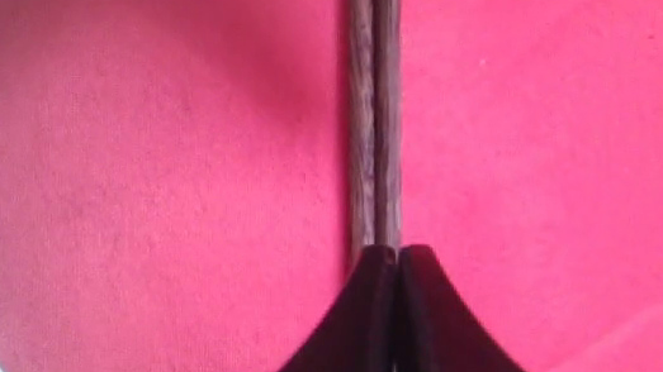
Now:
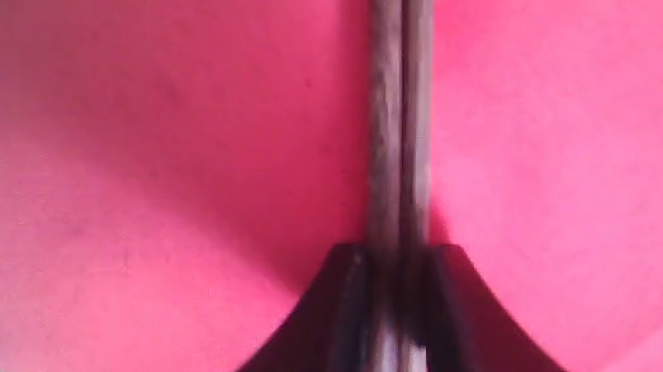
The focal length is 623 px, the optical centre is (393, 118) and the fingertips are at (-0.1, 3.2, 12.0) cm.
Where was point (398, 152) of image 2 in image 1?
[372, 180]
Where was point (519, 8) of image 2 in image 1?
[470, 84]
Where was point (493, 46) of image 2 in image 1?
[444, 109]
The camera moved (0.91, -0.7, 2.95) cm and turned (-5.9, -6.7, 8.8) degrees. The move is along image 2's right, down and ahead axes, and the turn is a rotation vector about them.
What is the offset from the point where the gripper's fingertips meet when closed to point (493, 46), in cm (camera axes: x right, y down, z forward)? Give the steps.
Match in image 1: (444, 109)
Lens distortion: small
With the camera's turn undone = (444, 109) rotated by (5.9, 6.7, -8.8) degrees = (512, 30)
Shift in x = 512 - 493 = 19 px
Pixels from centre = 512 - 393 = 119 px
Depth = (focal length · move right - pixels from centre · move ahead) / shift = (623 · 0.91 - 119 · 2.95) / 19 = (566.93 - 351.05) / 19 = 215.88 / 19 = 11.4 cm
Right of the camera = (x - centre x) · depth / focal length = (493 - 393) · 11.4 / 623 = 1.8 cm
Down from the camera = (y - centre y) · depth / focal length = (46 - 118) · 11.4 / 623 = -1.3 cm
Offset = (right, down, depth) - fingertips = (1.8, -1.3, 11.4) - (-0.1, 3.2, 12.0) = (1.9, -4.5, -0.6) cm
Would closing now pinch that exact spot? no
